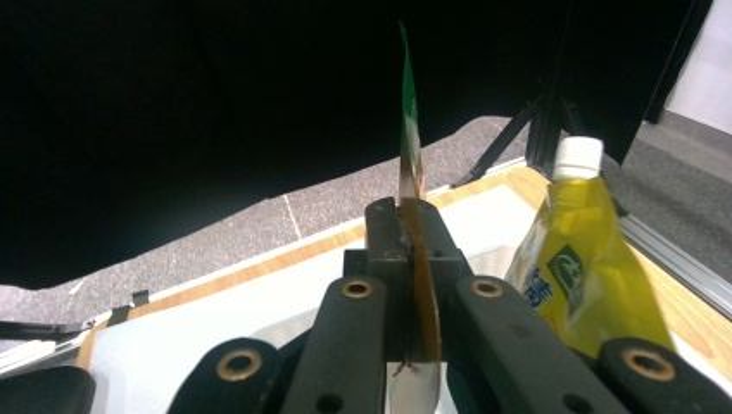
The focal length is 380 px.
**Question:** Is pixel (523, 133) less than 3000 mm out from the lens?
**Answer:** Yes.

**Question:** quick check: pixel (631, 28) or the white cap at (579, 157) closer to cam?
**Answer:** The white cap at (579, 157).

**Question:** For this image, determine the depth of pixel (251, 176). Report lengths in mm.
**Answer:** 1275 mm.

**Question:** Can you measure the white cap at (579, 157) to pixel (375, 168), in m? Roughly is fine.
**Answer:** 1.45 m.

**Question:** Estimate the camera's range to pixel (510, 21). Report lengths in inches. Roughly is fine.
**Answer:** 49 in.

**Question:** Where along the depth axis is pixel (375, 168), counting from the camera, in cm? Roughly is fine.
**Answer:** 163 cm.

